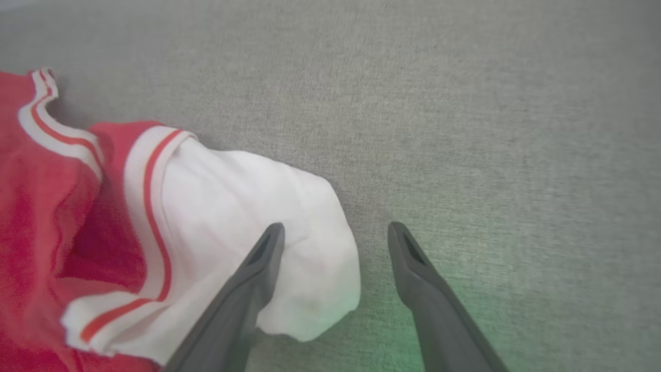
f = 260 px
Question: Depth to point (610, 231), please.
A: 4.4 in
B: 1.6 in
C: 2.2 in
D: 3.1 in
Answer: A

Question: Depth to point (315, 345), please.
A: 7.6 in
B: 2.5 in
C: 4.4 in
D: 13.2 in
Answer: C

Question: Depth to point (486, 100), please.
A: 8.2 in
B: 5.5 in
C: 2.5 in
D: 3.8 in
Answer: B

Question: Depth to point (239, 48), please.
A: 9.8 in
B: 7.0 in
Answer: B

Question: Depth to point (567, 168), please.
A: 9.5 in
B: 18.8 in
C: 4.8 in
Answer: C

